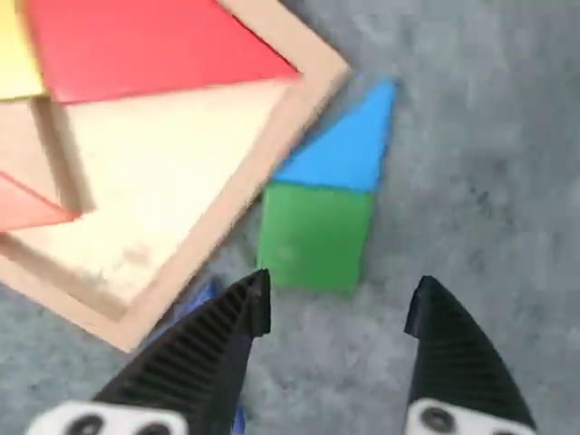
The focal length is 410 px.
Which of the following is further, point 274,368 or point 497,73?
point 274,368

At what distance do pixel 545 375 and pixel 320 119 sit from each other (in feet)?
0.458

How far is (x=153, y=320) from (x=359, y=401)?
0.289 ft

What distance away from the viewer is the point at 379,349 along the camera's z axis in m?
0.160

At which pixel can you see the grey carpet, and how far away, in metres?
(490, 135), 0.135 metres

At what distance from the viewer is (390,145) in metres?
0.135

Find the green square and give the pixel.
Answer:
[313,237]

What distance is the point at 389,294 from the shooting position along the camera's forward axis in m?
0.152

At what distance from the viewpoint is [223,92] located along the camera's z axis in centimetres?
12.5

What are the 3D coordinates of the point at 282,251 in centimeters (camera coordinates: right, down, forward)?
(-0.1, 1.3, 13.7)

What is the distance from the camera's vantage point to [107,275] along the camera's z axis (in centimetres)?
14.2

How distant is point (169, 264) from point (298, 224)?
4.4 centimetres

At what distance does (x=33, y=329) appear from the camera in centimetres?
15.0

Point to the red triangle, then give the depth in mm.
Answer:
[135,44], 111 mm

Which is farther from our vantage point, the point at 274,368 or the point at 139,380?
the point at 274,368

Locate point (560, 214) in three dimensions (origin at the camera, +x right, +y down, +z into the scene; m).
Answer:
(0.097, 0.001, 0.146)

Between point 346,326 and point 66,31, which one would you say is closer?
point 66,31

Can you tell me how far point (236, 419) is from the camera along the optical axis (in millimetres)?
158

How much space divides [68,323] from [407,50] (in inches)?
5.85

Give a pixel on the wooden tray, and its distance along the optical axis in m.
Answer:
(246, 181), 0.127 m

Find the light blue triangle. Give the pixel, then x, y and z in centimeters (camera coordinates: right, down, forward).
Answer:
(349, 145), at (2.0, -2.1, 12.8)

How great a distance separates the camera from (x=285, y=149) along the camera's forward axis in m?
0.125
